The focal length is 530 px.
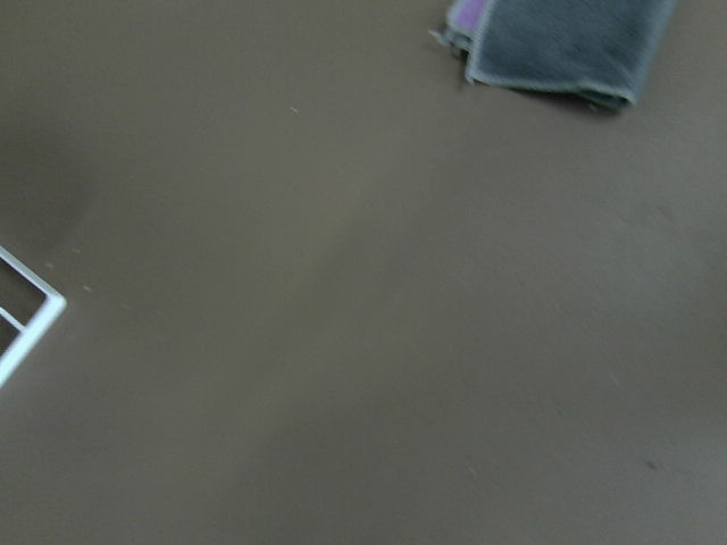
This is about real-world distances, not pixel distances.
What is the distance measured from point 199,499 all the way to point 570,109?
1.071 feet

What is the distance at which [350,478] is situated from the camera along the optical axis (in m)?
0.297

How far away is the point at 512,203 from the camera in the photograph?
323mm

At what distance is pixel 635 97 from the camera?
31.6 cm

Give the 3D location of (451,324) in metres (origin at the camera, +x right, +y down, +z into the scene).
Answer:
(0.051, 0.032, 0.310)

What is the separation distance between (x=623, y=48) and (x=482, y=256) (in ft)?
0.520

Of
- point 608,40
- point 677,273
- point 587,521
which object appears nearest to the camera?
point 587,521

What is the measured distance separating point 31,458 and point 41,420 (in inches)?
0.88

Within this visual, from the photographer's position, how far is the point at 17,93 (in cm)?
37.6

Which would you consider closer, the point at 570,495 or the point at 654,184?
the point at 570,495

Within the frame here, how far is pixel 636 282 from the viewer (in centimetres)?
30.6

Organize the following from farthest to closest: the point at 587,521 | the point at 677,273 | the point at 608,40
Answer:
the point at 608,40
the point at 677,273
the point at 587,521

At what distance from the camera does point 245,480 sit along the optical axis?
0.992 ft

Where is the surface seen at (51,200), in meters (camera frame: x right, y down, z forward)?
(-0.211, -0.048, 0.354)

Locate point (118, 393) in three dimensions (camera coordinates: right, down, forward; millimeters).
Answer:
(-150, 75, 320)

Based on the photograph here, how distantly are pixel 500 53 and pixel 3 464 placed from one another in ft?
1.316

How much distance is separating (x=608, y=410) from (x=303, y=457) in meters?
0.173

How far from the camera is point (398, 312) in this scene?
315 mm

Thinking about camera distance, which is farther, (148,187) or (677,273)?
(148,187)

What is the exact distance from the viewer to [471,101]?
1.116 feet

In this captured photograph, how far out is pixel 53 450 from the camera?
31.7 centimetres

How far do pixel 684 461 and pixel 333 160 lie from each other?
26.7cm

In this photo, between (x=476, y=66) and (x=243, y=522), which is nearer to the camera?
(x=243, y=522)
